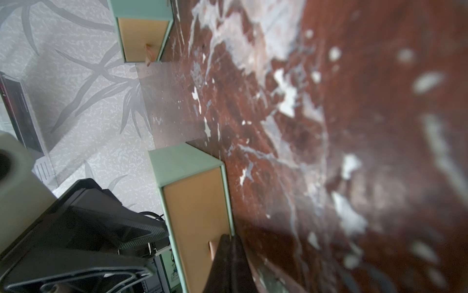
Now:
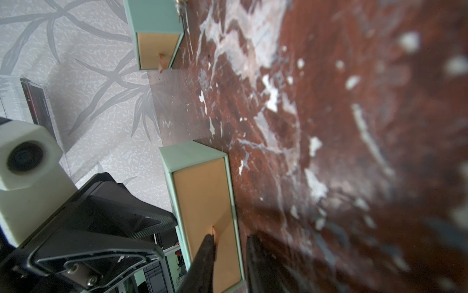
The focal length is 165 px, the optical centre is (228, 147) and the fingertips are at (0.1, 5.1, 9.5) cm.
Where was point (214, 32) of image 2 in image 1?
[210, 17]
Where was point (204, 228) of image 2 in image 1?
[199, 243]
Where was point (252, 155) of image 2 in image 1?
[257, 166]
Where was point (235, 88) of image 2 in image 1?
[237, 84]
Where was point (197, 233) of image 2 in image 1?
[191, 249]
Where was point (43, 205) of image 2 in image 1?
[12, 220]
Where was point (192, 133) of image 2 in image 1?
[184, 133]
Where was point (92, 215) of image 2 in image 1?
[73, 228]
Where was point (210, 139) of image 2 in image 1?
[205, 141]
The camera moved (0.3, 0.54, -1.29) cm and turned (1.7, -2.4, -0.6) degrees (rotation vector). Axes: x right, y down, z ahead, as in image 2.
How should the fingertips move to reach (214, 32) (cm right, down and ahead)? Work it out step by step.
In image 1: (210, 17)
Lens distortion: small
With the camera's turn undone = (210, 17) rotated by (-1.7, 2.4, 0.6) degrees = (219, 25)
Disparity in y = 25 - 32 = -7 px, too small to triangulate
Estimated depth: about 8.7 cm
Right of the camera: about -0.8 cm
Down from the camera: about -5.6 cm
From the fingertips = (right, down, depth) - fingertips = (-0.8, -5.6, 8.7) - (0.1, 5.1, 9.5) = (-0.9, -10.7, -0.8) cm
If I closed now, would that point be between the fingertips? no
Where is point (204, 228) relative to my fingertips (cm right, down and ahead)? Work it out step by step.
In image 1: (199, 243)
Lens distortion: small
With the camera's turn undone = (199, 243) rotated by (-1.7, 2.4, 0.6) degrees = (205, 249)
Disparity in y = 249 - 228 = 21 px
Pixels from centre = 249 - 147 = 102 px
Depth = (focal length * move down - pixels from centre * move ahead) / disparity = (165 * 0.54 - 102 * (-1.29)) / 21 = (89.1 - (-131.58)) / 21 = 220.68 / 21 = 10.5 cm
Right of the camera: about -1.6 cm
Down from the camera: about 4.8 cm
From the fingertips = (right, down, depth) - fingertips = (-1.6, 4.8, 10.5) - (0.1, 5.1, 9.5) = (-1.7, -0.3, 1.0) cm
If I closed now, would that point be between the fingertips? maybe
